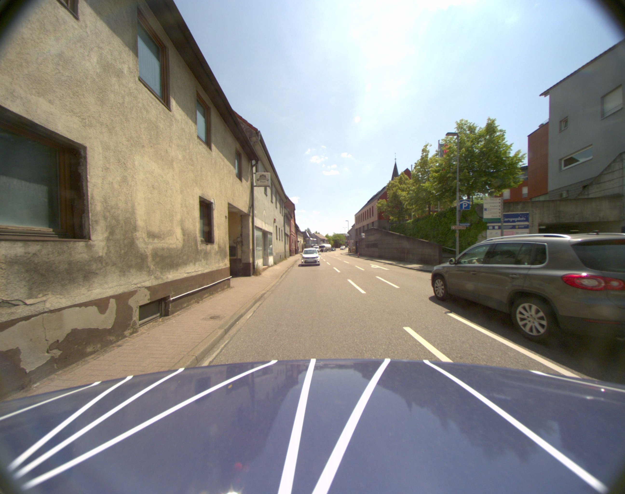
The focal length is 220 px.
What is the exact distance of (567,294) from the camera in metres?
2.87

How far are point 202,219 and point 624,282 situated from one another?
7.80 metres

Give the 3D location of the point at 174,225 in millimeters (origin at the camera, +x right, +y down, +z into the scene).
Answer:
(-2950, -509, 4661)

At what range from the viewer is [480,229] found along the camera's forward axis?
14.7 m

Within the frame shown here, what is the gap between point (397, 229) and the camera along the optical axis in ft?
96.2

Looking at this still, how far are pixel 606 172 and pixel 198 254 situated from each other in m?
23.2

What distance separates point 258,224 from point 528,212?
16.9 m

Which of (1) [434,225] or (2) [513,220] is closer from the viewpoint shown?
(2) [513,220]

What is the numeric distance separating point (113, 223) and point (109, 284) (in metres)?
0.87

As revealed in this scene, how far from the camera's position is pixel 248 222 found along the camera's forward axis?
10752mm

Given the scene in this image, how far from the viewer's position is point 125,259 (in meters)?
3.38

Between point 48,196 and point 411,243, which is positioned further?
point 411,243

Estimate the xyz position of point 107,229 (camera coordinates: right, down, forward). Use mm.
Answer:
(-2907, -284, 3092)

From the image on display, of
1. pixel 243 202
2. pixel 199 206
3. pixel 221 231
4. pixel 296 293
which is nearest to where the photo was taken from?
pixel 199 206

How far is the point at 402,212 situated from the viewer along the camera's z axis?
1108 inches

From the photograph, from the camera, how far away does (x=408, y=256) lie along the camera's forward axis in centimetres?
2015

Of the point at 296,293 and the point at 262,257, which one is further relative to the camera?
the point at 262,257

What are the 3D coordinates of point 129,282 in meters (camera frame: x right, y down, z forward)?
(-2.89, 0.51, 3.45)

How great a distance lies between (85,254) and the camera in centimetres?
279

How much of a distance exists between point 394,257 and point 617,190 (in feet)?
48.4

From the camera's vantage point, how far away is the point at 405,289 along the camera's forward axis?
8153 millimetres

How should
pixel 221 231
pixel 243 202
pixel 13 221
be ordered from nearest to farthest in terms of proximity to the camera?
1. pixel 13 221
2. pixel 221 231
3. pixel 243 202

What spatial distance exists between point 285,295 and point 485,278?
568 cm
